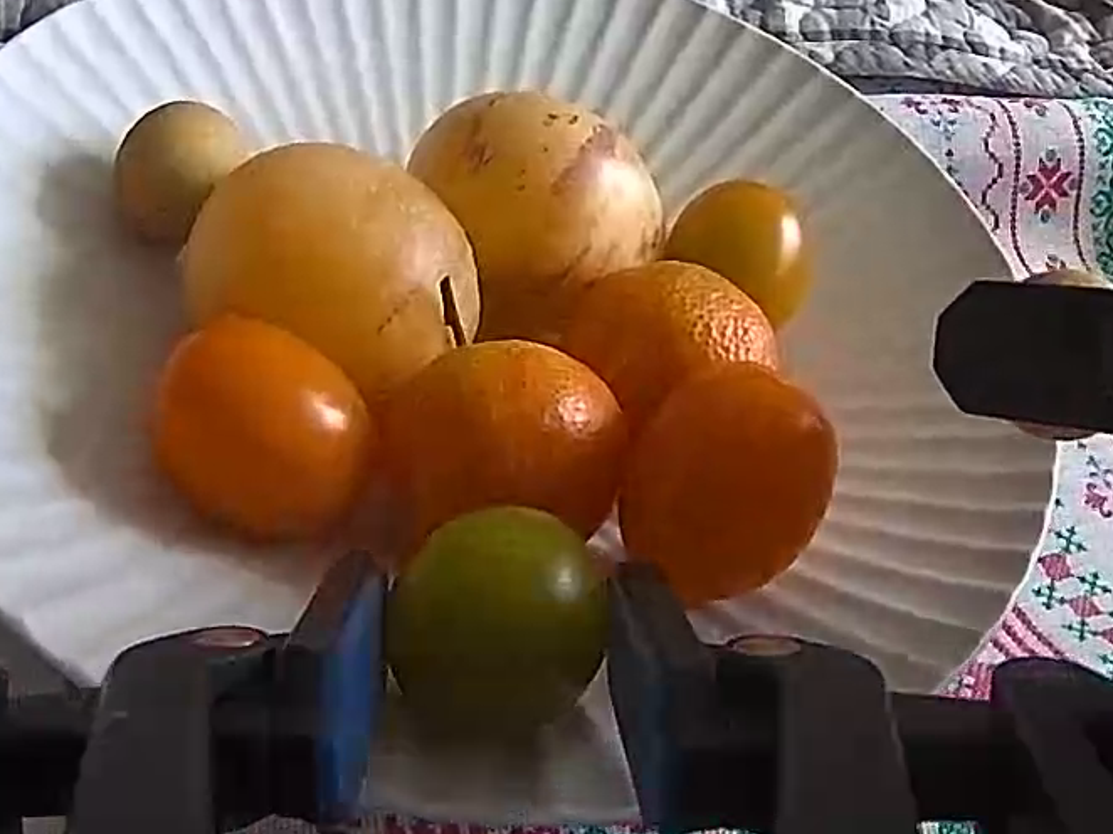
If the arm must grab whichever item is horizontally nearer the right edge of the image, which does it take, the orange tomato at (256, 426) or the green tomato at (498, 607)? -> The green tomato.
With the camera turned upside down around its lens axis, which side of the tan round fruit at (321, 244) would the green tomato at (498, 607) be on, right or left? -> Left.
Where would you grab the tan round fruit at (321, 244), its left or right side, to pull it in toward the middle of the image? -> Right.
